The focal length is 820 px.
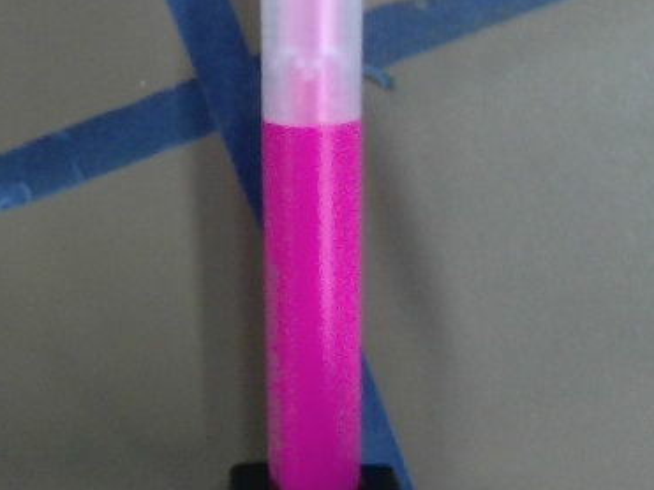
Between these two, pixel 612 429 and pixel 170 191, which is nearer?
pixel 170 191

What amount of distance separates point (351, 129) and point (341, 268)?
22 millimetres

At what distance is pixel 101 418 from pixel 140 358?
15 millimetres

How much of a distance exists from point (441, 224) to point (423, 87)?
2.6cm

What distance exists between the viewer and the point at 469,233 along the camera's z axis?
154mm

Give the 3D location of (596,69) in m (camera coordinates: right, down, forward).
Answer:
(0.047, -0.031, 0.149)

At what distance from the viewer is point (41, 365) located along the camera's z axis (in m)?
0.152

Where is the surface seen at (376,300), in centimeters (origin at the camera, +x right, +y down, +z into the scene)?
(0.9, 1.0, 15.6)

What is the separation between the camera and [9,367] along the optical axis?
0.496 feet

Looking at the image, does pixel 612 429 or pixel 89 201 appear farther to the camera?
pixel 612 429

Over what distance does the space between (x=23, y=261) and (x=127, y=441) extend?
4.1cm

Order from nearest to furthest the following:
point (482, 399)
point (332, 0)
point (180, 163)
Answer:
point (332, 0) → point (180, 163) → point (482, 399)

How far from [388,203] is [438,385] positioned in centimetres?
3.8

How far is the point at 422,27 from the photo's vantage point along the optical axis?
14.2cm

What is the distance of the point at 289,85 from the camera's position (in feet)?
0.415

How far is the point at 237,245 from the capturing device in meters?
0.150

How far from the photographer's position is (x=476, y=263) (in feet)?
0.513

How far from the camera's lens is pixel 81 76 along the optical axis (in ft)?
0.451

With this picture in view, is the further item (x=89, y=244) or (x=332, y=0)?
(x=89, y=244)

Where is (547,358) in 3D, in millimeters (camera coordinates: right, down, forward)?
(42, 22, 164)

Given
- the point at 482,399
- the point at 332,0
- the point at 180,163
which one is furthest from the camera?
the point at 482,399

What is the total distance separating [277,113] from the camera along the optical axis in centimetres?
12.8

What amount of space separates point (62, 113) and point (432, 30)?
66mm
